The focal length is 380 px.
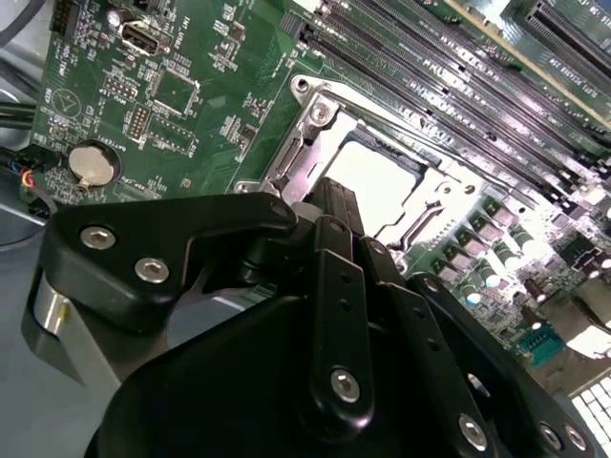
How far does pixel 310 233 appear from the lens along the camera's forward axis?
0.119 m

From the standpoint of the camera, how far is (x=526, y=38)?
15.0cm

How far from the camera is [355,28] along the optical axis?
14.6cm

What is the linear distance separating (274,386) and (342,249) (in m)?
0.051

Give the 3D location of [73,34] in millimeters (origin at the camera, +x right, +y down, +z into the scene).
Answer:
(-93, -77, 151)

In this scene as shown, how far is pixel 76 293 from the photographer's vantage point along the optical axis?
0.071 m

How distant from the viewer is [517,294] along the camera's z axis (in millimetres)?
220

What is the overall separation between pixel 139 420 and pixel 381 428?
0.135 ft

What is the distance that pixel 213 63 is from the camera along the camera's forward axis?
0.156 metres

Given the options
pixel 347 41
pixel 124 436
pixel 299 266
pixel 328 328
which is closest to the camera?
pixel 124 436

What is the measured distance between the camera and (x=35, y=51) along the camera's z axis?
168 mm

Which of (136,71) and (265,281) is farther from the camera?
(136,71)

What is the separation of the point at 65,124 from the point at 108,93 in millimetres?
27

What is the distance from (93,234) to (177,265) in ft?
0.056

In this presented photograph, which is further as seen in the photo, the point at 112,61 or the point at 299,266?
the point at 112,61

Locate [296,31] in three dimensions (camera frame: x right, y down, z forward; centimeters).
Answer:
(-0.3, -6.9, 13.3)

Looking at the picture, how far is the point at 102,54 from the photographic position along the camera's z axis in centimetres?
15.5

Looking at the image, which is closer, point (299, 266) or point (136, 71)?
point (299, 266)

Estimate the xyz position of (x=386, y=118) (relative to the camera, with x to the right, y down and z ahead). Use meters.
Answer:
(0.036, -0.047, 0.165)

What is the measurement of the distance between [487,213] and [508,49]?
0.250ft

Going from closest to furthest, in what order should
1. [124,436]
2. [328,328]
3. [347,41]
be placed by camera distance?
[124,436]
[328,328]
[347,41]

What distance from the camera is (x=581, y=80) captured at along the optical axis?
158 mm
